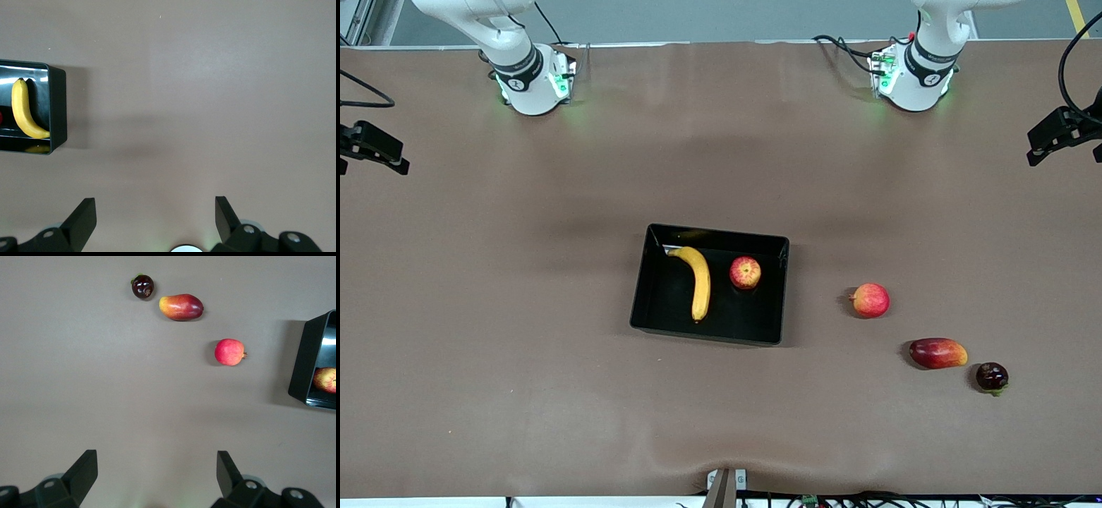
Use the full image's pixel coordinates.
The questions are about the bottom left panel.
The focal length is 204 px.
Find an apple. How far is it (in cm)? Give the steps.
Pixel: (326, 380)
Opposite edges: (324, 367), (324, 391)
Size in pixels = 391 - 367 = 24 px
True size: about 6.3 cm
Distance from the camera = focal length * true size / size in pixels = 204 * 6.3 / 24 = 53.6 cm
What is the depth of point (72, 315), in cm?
60.6
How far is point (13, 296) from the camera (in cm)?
60.4
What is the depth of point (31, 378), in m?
0.639
